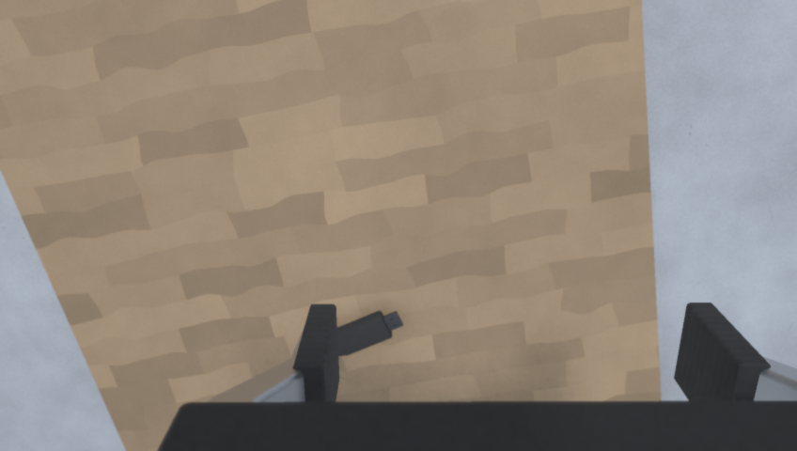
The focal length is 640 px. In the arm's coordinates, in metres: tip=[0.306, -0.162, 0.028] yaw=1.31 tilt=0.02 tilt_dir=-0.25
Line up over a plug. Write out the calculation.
Plug: at (367, 332)
Where the gripper would land: (467, 194)
Offset right in the image ≈ -0.045 m
Offset up in the image ≈ -0.064 m
Image right, in the arm's axes = (cos(yaw), sin(yaw)) = (cos(1.31), sin(1.31)) = (0.258, 0.966)
Image up, in the arm's axes = (-sin(yaw), cos(yaw)) = (-0.966, 0.258)
Move = offset right × image right + offset up × image up = -0.045 × (0.258, 0.966) + (-0.064) × (-0.966, 0.258) = (0.050, -0.060) m
Target = tip + move = (0.306, -0.162) + (0.050, -0.060) = (0.356, -0.222) m
Length of the move = √(0.050² + (-0.060)²) = 0.078 m
Lined up to begin with (within 0.02 m)? 0.078 ≥ 0.02, so no
